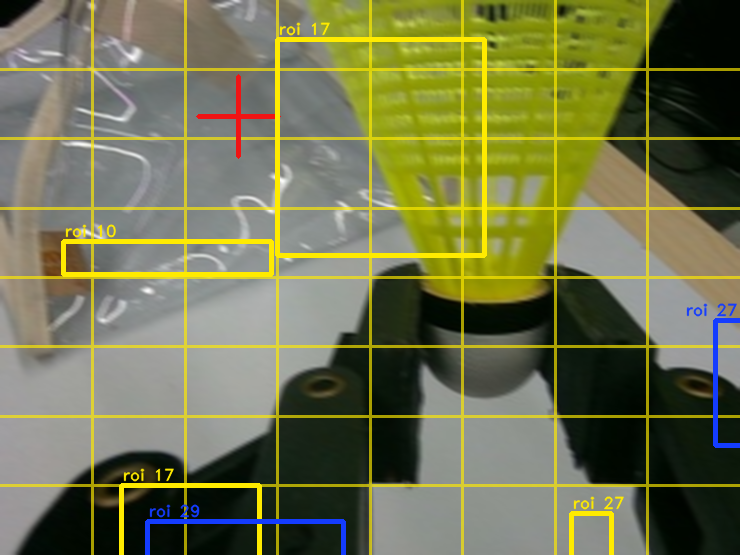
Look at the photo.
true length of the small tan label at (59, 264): 3.0 cm
